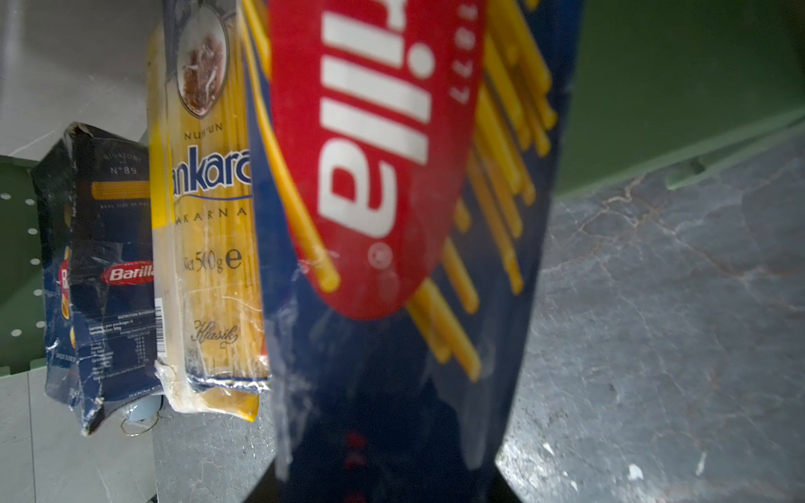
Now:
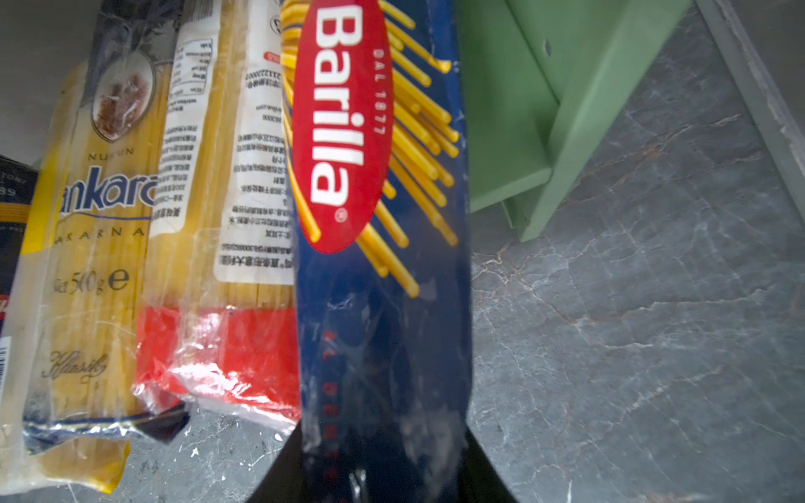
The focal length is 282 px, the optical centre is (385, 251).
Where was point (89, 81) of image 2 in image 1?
[168, 51]
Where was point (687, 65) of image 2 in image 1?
out of view
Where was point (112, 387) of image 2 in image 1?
[246, 353]
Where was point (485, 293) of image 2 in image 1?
[603, 239]
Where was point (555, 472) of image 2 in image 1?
[684, 439]
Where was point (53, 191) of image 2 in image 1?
[163, 171]
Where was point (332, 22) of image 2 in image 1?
out of view
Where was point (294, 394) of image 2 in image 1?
hidden
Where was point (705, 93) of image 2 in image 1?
out of view
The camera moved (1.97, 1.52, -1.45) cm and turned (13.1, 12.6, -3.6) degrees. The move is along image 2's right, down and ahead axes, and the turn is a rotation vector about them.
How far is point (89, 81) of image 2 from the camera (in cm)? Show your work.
Same point in image 1: (168, 51)
Lens distortion: small, but non-square pixels can throw off triangulation
Estimated depth ≈ 17.1 cm
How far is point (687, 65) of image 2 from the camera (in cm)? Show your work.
Same point in image 1: out of view, so can't triangulate
Estimated depth ≈ 20.0 cm
